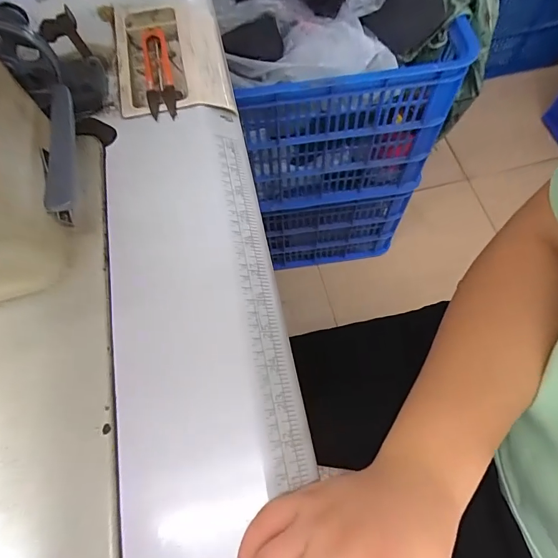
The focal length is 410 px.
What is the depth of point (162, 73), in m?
0.387
